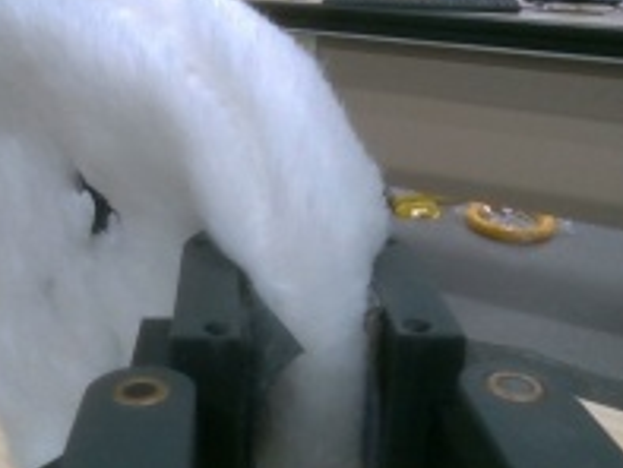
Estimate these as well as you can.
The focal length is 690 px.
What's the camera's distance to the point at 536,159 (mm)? Maybe 1576 mm.
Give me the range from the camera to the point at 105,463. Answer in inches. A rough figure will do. Roughly 2 in.
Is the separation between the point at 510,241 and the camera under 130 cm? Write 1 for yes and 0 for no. 0
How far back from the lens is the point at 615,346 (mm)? 1755 mm or so.
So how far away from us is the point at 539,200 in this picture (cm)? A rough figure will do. Maybe 161 cm.
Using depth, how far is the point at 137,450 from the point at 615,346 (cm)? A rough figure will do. 187 cm
